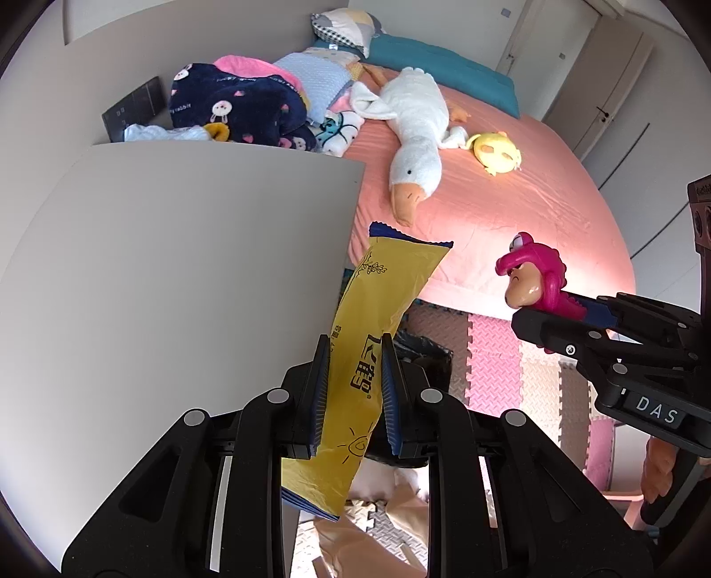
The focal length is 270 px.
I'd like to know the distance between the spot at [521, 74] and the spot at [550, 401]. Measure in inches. 157.7
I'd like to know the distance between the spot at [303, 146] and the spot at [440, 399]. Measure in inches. 21.8
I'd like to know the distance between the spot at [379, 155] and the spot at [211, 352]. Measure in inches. 29.2
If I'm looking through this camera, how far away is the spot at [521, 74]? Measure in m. 2.452
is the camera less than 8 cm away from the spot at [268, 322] nope
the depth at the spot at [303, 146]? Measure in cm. 50.8
